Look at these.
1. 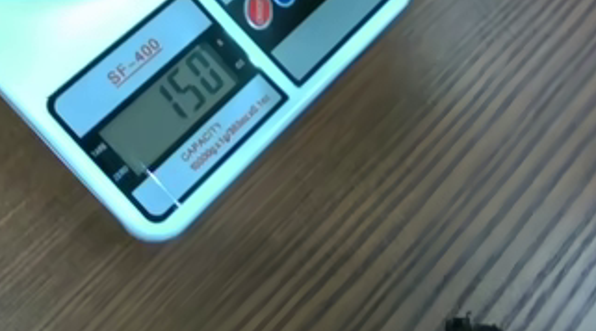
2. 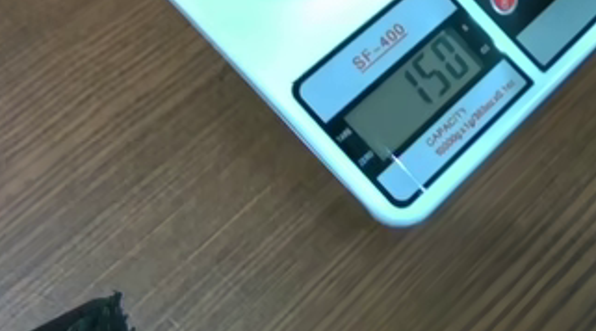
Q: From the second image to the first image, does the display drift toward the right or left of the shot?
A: left
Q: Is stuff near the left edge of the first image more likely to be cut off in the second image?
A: no
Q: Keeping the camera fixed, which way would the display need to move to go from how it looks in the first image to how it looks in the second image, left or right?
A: right
